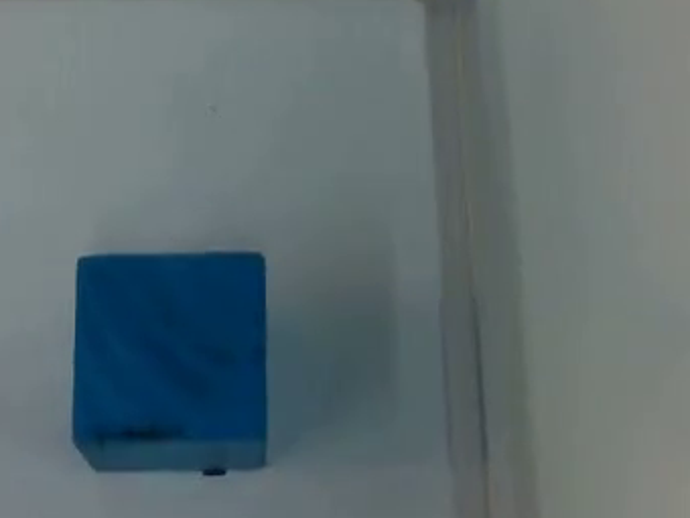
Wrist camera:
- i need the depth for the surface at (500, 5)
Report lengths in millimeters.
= 415
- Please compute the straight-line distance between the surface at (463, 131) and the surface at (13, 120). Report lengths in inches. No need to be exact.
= 6
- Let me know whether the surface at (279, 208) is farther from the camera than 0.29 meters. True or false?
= true
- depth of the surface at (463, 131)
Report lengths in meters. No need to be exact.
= 0.40
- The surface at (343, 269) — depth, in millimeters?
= 378
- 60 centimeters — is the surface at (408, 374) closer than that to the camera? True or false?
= true
